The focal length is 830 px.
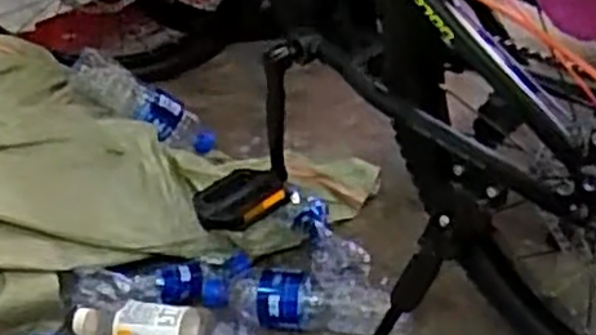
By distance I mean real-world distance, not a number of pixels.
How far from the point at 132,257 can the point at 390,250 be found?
0.316 metres

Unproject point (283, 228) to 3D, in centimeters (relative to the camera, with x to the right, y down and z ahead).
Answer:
(-1.9, 7.6, 103.6)

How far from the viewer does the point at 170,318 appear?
872mm

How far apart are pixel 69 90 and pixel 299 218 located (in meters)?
0.376

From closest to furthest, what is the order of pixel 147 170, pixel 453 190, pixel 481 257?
pixel 453 190 → pixel 481 257 → pixel 147 170

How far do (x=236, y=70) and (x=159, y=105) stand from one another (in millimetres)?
291

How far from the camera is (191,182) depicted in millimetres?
1077

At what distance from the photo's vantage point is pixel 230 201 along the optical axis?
3.056ft

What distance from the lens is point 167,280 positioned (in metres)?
0.925

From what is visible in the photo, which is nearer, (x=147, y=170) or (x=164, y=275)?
(x=164, y=275)

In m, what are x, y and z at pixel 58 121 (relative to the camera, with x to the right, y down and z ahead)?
(-0.309, -0.059, 1.066)

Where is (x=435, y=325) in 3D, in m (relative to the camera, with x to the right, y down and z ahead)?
(0.147, 0.169, 0.895)

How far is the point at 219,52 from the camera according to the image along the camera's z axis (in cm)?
144.8

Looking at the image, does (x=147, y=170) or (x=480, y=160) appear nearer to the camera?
(x=480, y=160)

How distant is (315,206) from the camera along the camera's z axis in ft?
3.356

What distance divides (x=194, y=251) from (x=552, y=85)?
18.85 inches

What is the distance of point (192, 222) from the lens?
0.999 meters

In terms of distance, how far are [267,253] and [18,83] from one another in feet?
1.382

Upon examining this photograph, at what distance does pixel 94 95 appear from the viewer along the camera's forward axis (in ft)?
3.772

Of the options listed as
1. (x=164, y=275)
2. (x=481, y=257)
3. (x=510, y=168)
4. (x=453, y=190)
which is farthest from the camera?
(x=164, y=275)

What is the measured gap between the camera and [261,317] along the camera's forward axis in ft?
2.969

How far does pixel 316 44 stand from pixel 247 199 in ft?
0.610
